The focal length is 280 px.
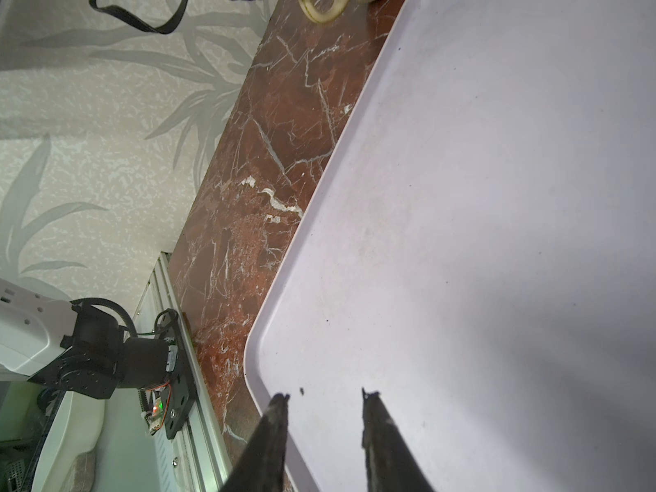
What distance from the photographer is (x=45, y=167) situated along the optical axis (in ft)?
1.627

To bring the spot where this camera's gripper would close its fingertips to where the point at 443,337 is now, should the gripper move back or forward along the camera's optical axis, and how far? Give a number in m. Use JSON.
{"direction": "forward", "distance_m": 0.066}

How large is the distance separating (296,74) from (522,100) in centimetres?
32.2

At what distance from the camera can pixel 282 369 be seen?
0.244 metres

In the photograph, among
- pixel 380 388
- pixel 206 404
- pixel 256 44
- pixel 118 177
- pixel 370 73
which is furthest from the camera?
pixel 256 44

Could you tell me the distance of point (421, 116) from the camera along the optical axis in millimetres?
215

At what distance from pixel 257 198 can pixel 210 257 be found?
132 millimetres

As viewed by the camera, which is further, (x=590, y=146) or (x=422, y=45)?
(x=422, y=45)

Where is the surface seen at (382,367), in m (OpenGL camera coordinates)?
(0.035, -0.074, -0.180)

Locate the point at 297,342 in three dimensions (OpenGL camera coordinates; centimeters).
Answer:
(-2.8, -7.9, -24.1)

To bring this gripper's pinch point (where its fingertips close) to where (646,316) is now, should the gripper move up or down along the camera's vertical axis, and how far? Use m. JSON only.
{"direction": "up", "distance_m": 0.026}

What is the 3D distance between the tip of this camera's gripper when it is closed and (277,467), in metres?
0.024

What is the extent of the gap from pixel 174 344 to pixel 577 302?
46.0cm

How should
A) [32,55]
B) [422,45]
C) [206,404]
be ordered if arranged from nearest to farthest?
[422,45] < [206,404] < [32,55]

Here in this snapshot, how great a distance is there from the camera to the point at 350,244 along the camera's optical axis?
22.9 centimetres

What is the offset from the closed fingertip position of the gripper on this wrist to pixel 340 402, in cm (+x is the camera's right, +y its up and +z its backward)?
(1.2, -5.2, -10.1)

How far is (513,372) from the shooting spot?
0.439 feet

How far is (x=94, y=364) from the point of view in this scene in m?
0.309

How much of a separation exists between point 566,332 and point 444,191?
0.096m

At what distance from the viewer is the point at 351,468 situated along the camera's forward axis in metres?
0.176

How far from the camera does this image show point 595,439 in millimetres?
110

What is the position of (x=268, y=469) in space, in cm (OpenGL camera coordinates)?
(-1.4, -4.9, -6.4)

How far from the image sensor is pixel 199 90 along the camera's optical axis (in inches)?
23.20

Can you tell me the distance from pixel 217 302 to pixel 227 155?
0.882ft

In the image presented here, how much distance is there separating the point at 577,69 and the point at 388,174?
0.115 metres

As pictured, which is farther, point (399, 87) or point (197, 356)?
point (197, 356)

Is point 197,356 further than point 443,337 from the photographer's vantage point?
Yes
